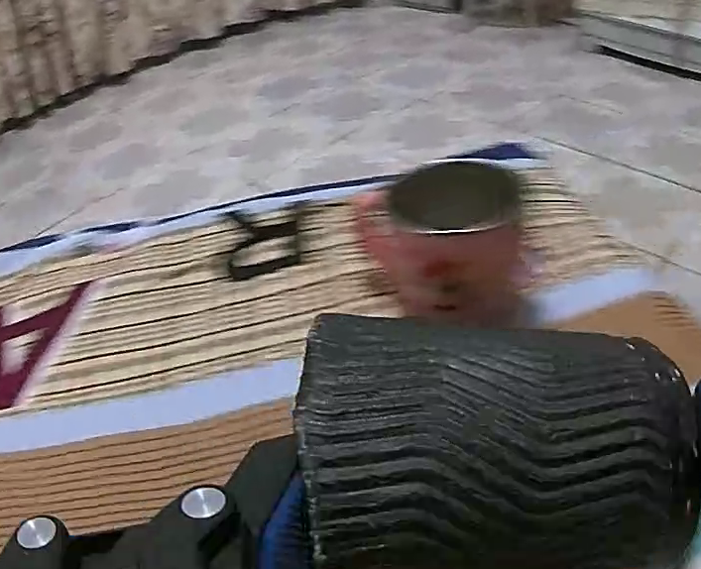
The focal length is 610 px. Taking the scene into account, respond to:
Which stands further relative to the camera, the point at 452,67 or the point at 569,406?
the point at 452,67

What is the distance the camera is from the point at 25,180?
1697 mm

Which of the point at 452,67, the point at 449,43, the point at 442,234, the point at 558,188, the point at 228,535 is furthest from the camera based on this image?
the point at 449,43

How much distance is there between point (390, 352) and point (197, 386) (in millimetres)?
230

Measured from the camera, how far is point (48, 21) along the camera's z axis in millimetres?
1945

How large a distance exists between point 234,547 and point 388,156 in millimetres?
1487

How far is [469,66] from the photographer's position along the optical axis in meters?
1.984

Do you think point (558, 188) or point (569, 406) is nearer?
point (569, 406)

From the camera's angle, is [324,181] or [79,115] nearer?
[324,181]

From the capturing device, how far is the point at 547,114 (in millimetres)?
1613

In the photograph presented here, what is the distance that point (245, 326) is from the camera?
1.128 ft

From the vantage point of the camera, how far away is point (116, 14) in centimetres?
214.5

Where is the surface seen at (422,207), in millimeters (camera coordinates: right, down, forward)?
(37, -40, 314)

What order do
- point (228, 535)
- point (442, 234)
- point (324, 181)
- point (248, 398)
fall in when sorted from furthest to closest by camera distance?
point (324, 181) → point (248, 398) → point (442, 234) → point (228, 535)

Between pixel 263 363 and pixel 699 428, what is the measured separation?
251mm

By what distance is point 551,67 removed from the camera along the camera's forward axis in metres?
1.915

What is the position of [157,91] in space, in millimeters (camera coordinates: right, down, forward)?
(-750, -677, 2127)

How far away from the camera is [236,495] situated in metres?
0.087

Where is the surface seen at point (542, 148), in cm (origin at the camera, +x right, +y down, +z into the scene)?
(47.8, -34.4, 146.1)

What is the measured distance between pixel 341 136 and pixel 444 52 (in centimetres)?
75.7

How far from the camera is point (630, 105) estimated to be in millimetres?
1622

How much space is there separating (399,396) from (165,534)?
0.043 meters

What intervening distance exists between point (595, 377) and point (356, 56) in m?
2.241
